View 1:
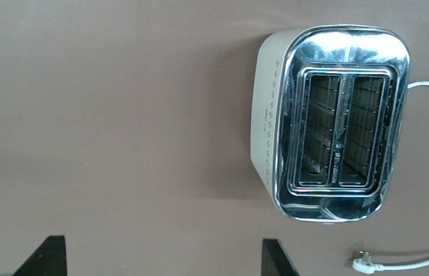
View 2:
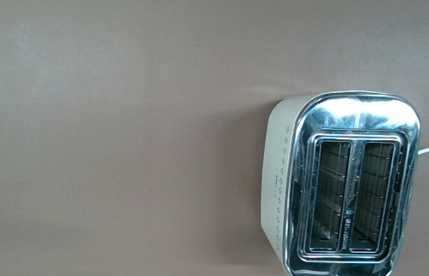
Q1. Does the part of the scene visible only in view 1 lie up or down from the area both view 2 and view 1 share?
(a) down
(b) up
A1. a

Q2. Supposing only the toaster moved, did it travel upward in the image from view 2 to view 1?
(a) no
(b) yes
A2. b

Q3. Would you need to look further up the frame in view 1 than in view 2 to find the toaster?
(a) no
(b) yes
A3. b

